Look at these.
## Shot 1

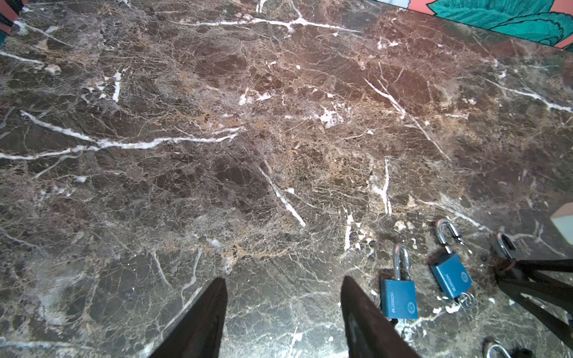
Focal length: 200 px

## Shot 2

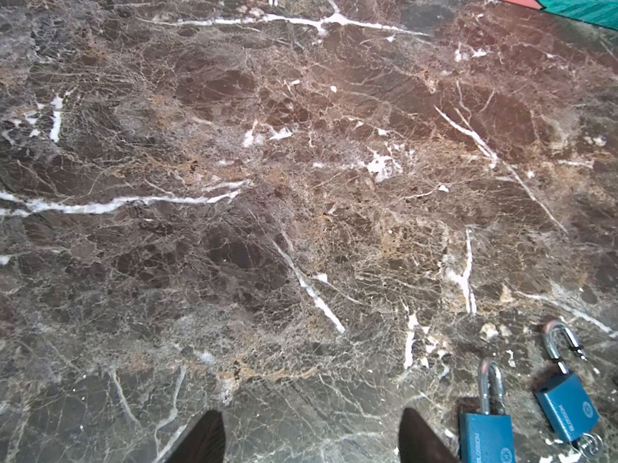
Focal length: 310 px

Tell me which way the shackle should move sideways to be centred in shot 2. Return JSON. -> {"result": "left"}
